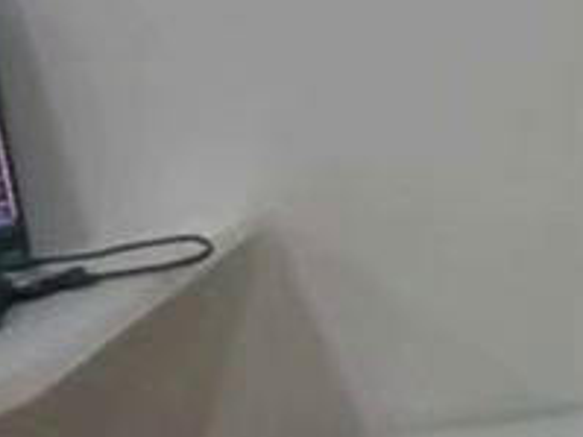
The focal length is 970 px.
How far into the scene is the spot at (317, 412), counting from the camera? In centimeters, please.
approximately 79.9 centimeters
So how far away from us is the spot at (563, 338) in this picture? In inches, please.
approximately 28.4 inches
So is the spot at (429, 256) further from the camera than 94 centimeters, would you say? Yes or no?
no
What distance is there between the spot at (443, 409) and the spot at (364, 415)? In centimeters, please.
approximately 6.6 centimeters
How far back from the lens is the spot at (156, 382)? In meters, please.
approximately 0.838 meters
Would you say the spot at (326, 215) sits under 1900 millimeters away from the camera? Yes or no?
yes
